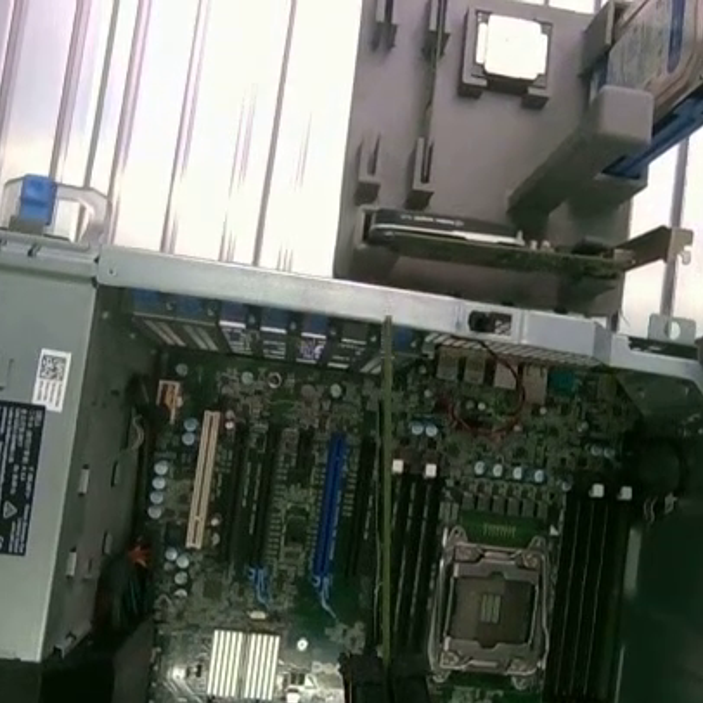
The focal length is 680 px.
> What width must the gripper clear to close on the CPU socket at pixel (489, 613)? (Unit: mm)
about 78 millimeters
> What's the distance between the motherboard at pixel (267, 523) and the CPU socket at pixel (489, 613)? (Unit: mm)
about 159 millimeters
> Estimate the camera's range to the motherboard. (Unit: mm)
about 441 millimeters
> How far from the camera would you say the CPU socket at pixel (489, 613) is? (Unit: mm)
about 452 millimeters
